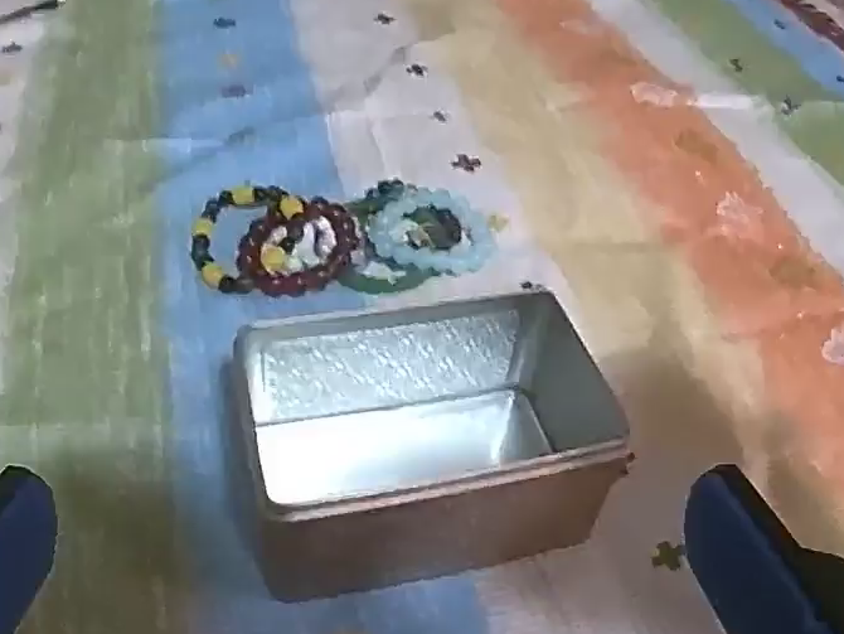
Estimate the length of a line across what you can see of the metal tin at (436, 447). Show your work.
Real span ~ 11.3 cm
Endpoints: (414, 308), (456, 571)
Span in the image = sqrt((456 - 414)**2 + (571 - 308)**2) = 266 px
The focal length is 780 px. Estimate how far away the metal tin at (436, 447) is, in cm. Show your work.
Depth = focal length * real span / span in the image = 780 * 11.3 / 266 = 33.1 cm
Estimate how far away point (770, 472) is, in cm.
33.9
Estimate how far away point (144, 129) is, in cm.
52.1
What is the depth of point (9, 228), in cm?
43.3
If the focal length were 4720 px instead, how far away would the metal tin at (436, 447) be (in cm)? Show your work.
Depth = focal length * real span / span in the image = 4720 * 11.3 / 266 = 200.5 cm
